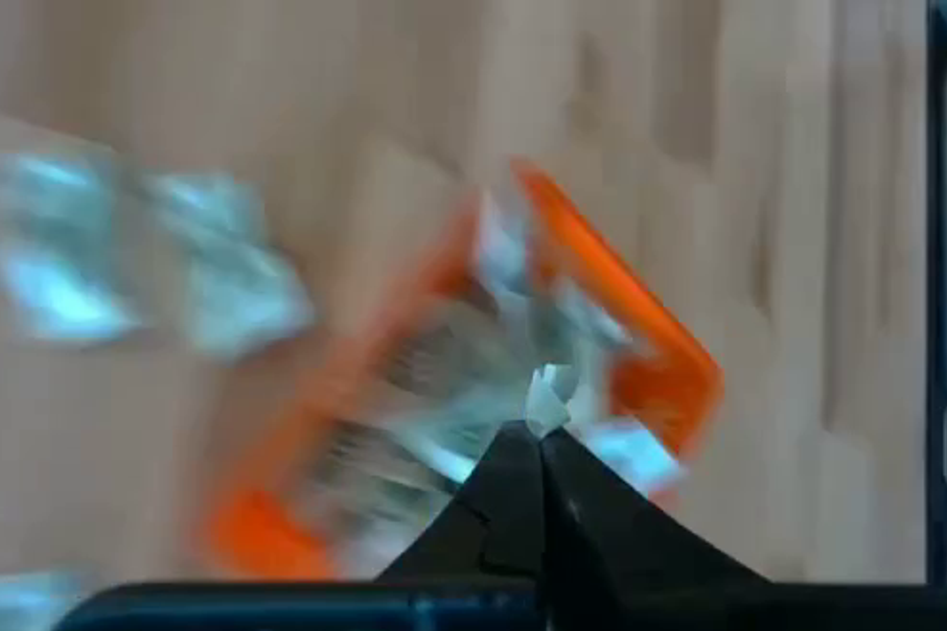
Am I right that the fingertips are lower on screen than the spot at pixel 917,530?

No.

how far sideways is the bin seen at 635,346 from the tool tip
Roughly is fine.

Right: 5 centimeters.

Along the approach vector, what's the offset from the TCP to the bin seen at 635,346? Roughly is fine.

About 13 centimeters.

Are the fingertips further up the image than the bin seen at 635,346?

No.

